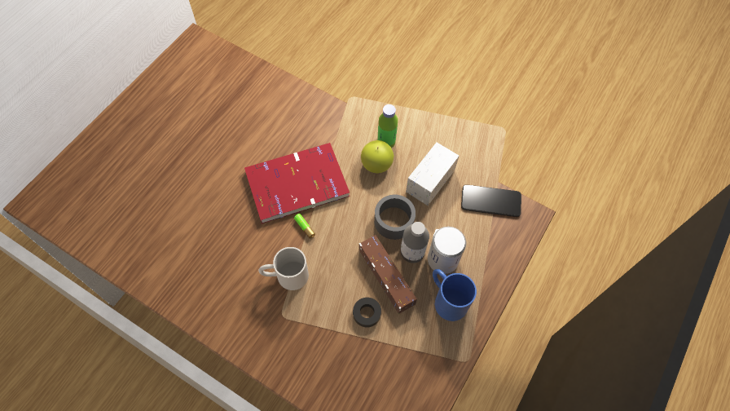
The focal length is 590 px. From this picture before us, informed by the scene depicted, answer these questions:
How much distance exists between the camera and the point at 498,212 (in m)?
1.435

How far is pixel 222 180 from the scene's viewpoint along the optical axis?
4.828 ft

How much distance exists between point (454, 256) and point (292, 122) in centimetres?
57.8

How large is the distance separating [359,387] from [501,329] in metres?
0.971

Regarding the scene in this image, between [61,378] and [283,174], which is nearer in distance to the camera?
[283,174]

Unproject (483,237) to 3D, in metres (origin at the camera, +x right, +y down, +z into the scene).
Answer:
(0.285, 0.077, 1.412)

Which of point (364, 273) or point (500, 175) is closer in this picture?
point (364, 273)

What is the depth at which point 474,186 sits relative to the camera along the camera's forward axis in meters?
1.466

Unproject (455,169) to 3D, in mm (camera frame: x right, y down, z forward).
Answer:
(228, -92, 1488)

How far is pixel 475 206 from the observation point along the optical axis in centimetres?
144.1

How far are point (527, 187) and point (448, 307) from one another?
1.231 metres

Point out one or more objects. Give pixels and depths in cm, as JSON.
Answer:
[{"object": "mug", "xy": [455, 293], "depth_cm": 134.3}, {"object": "box", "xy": [387, 274], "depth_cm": 132.4}, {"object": "phone", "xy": [491, 201], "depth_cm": 144.9}]

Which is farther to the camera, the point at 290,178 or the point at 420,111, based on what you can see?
the point at 420,111

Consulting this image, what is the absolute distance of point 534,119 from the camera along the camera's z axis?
2.499 m

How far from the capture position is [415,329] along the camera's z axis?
130.8cm

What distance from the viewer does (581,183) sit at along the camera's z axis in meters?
2.360

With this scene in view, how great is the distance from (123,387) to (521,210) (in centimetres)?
143.5

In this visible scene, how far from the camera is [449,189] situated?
1470 mm
